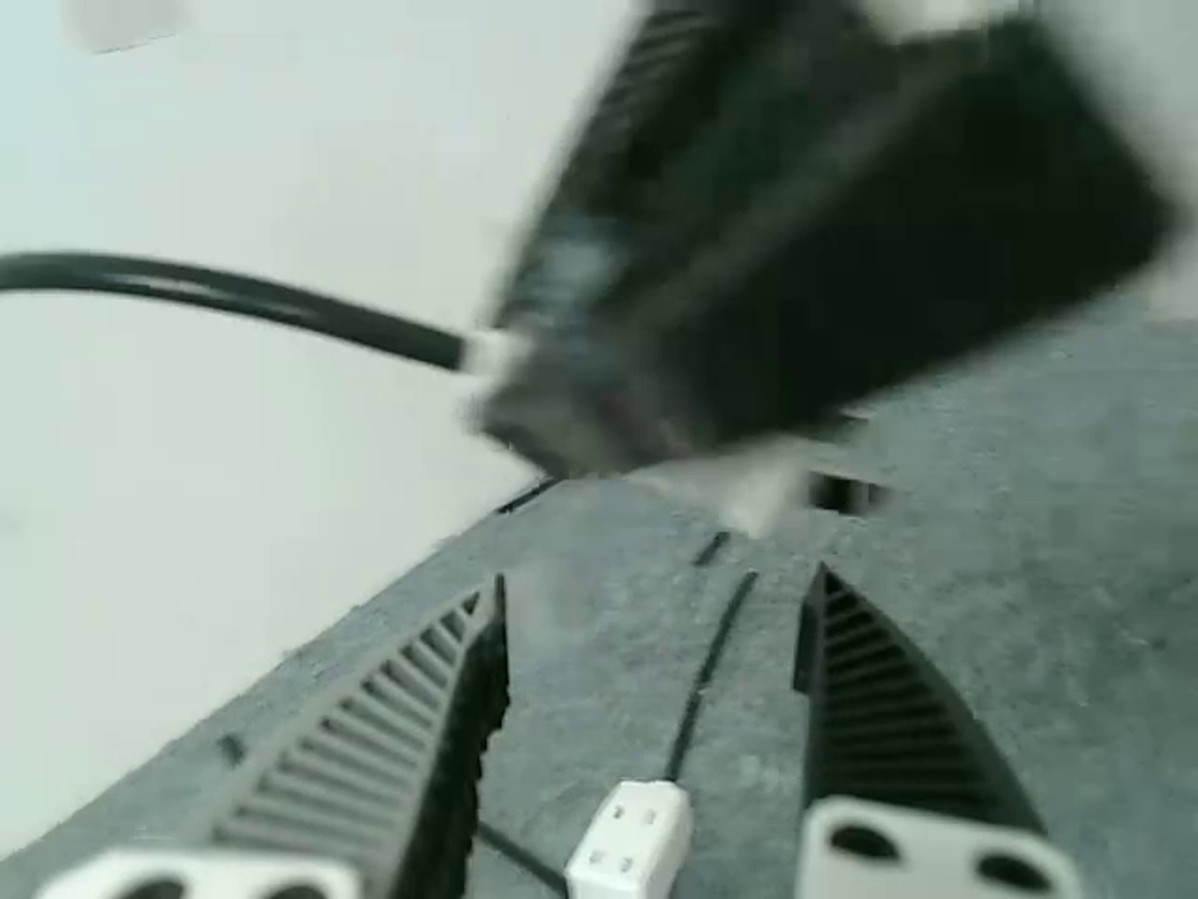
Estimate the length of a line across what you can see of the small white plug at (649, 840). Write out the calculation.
True size ~ 4.0 cm
Edge pixels: (581, 840), (689, 840)
Size in the image = 689 - 581 = 108 px
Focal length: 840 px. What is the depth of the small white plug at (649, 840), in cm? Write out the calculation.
Distance from the camera = focal length * true size / size in the image = 840 * 4.0 / 108 = 31.1 cm
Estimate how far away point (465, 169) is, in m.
0.49
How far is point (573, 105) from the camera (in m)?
0.52
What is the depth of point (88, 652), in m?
0.43
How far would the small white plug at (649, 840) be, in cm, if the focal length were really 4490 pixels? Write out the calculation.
Distance from the camera = focal length * true size / size in the image = 4490 * 4.0 / 108 = 166.3 cm
